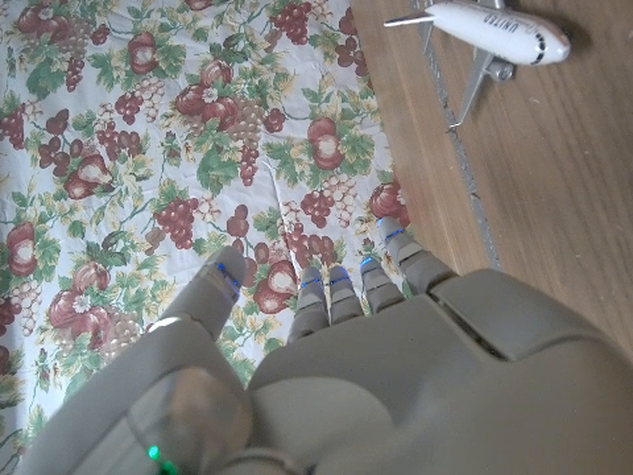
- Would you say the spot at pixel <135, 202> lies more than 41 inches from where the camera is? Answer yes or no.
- no
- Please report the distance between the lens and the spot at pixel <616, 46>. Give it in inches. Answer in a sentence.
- The z-distance from the camera to the spot at pixel <616, 46> is 4.2 inches.
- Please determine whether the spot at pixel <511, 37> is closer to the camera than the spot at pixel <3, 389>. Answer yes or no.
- yes
